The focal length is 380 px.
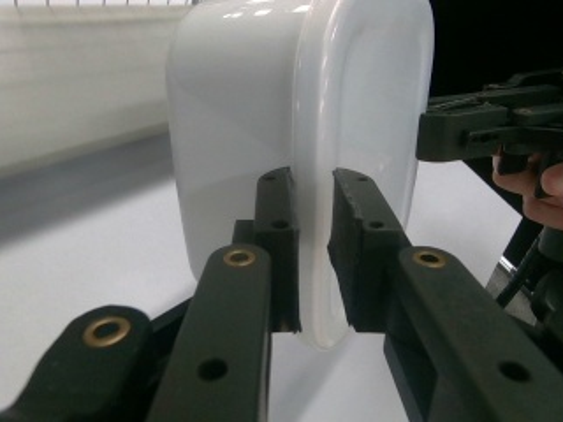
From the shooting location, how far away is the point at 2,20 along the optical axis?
300 mm

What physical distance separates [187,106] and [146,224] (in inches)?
5.53

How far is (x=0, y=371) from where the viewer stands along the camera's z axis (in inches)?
7.43

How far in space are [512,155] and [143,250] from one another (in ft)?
0.793

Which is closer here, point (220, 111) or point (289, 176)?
point (289, 176)

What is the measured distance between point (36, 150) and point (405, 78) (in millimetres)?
231

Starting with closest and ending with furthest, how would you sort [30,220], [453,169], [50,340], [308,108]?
1. [308,108]
2. [50,340]
3. [30,220]
4. [453,169]

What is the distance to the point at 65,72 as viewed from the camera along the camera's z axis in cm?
29.8

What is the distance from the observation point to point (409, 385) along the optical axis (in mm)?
72

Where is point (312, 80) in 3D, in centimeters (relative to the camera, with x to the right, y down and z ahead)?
(0.9, -3.7, 10.8)

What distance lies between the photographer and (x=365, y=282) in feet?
0.276

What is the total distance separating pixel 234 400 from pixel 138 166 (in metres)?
0.276

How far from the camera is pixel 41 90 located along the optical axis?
0.278 metres

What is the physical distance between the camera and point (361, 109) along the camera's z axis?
170 millimetres

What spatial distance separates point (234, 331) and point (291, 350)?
22.3cm

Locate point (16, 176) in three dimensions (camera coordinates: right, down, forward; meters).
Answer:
(-0.170, -0.022, 0.245)

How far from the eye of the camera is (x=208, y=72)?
140 mm

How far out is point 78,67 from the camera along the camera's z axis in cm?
30.6

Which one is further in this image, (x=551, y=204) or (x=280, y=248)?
(x=551, y=204)

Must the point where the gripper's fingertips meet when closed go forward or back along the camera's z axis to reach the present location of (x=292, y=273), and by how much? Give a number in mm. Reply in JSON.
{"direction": "back", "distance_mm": 24}

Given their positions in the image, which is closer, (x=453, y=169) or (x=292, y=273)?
(x=292, y=273)

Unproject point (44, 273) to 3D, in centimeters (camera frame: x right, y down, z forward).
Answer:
(-13.8, 3.6, 22.3)

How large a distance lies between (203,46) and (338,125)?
0.200ft

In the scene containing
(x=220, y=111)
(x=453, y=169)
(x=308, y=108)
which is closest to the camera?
(x=308, y=108)

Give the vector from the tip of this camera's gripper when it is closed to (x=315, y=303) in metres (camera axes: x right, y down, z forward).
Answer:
(0.006, 0.039, 0.033)

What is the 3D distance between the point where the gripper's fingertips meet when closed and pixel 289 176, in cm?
0.9

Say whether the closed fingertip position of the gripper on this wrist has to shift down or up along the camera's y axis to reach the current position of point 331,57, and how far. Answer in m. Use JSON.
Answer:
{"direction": "up", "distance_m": 0.039}
